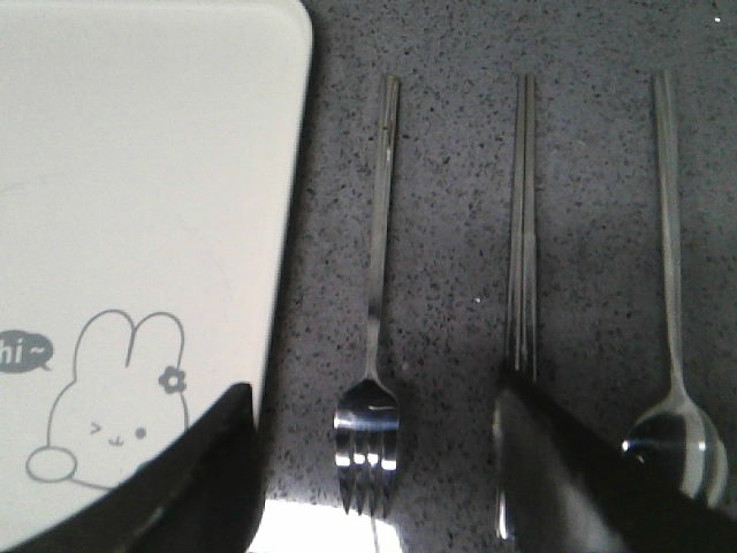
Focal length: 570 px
**Question:** From the wrist camera view, how far is the spoon handle at (663, 81) from the fingertips?
(1) 8.5 in
(2) 4.0 in
**Answer:** 1

**Question:** Lateral shift needed to align the end effector with the fork at (366, 414)?
**Answer:** 0.1 in left.

**Question:** How far must you still advance to be level with the fork at (366, 414)?
(1) 2.2 in
(2) 3.2 in
(3) 7.0 in
(4) 4.7 in
**Answer:** 2

